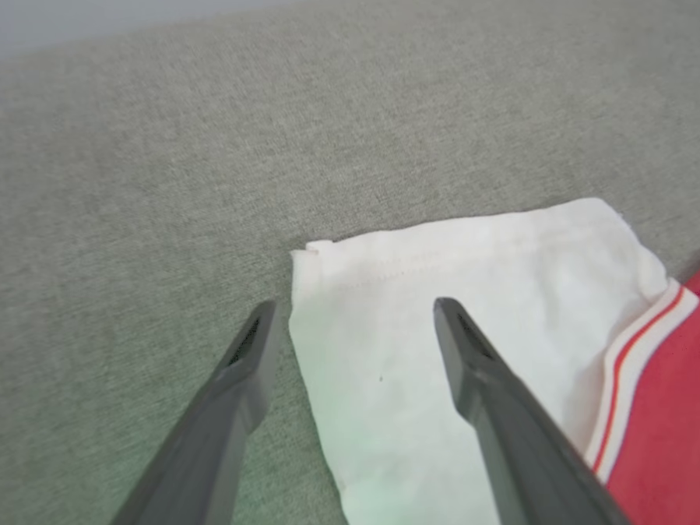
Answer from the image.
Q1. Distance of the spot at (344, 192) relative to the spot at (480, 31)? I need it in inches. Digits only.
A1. 5.3

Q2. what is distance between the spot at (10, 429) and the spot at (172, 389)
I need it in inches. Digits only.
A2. 2.2

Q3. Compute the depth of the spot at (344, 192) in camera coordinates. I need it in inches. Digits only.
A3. 6.7

